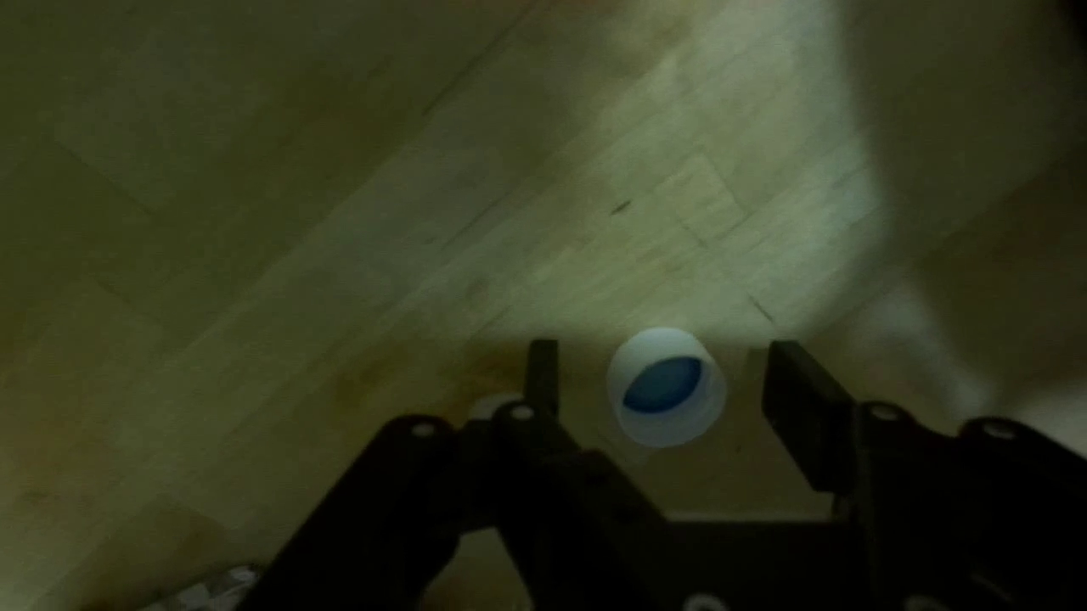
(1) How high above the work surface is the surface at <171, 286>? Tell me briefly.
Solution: It's 0 mm up.
